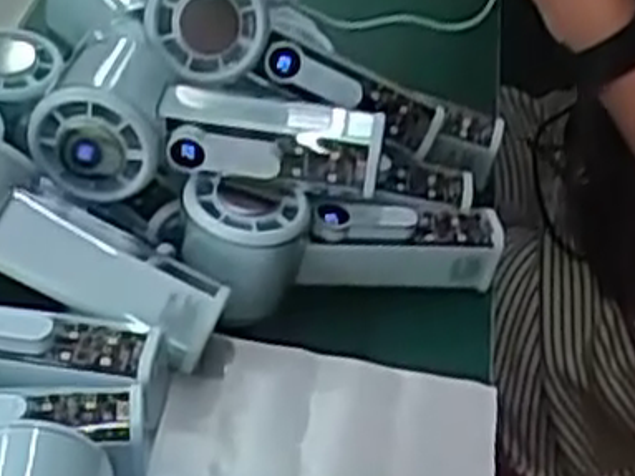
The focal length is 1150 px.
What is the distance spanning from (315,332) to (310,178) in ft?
0.29

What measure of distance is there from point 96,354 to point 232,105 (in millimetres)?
135

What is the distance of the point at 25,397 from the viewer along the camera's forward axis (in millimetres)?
425

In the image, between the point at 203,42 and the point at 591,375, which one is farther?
the point at 591,375

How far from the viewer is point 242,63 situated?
1.828 feet

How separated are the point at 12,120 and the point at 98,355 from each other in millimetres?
166

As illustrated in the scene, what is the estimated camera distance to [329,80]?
22.44 inches

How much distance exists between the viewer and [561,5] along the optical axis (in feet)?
2.11

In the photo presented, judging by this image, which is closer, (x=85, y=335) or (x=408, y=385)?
(x=85, y=335)

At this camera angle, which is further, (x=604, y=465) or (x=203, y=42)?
(x=604, y=465)

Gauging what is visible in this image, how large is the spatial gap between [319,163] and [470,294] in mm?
115

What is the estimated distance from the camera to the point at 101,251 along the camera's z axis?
48.0 centimetres

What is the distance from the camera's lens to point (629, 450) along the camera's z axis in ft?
2.69

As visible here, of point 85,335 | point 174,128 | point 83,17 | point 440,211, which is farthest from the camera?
point 83,17

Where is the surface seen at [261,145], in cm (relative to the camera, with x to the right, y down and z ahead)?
(-2.5, -4.1, 50.8)

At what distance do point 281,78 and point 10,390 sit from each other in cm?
21.7

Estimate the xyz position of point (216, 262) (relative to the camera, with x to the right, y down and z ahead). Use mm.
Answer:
(-45, 11, 506)

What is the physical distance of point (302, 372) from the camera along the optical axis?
509 mm

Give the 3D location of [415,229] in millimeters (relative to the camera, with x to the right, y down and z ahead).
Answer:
(47, -4, 556)

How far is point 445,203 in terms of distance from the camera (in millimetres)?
582

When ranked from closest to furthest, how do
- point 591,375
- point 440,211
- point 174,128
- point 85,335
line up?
point 85,335 → point 174,128 → point 440,211 → point 591,375

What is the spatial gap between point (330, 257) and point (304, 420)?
0.288 ft

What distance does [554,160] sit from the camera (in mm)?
890
